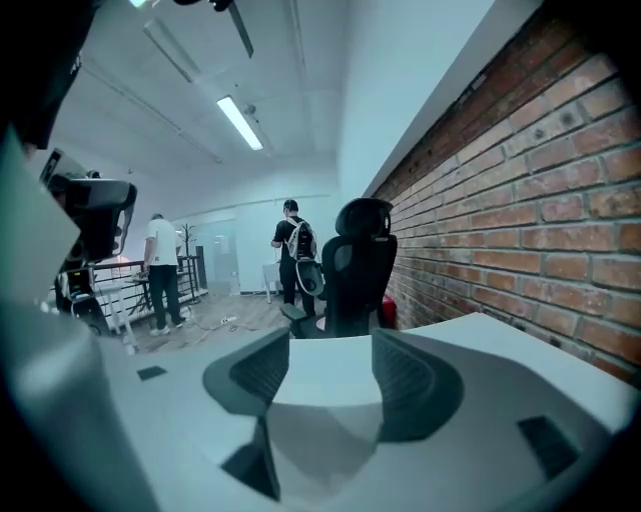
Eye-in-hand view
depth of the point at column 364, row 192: 129.3 centimetres
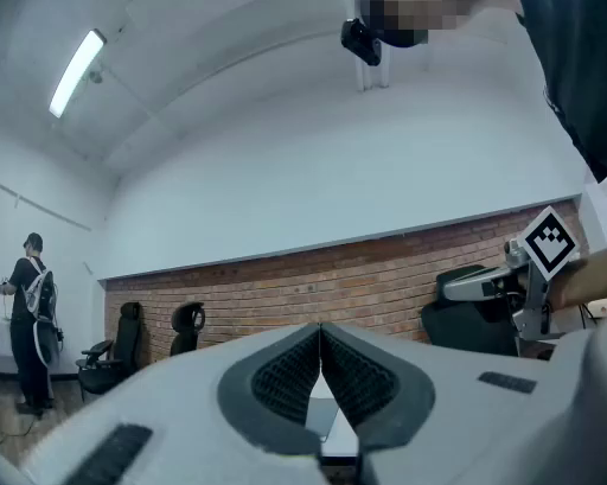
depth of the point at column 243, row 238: 115.5 centimetres
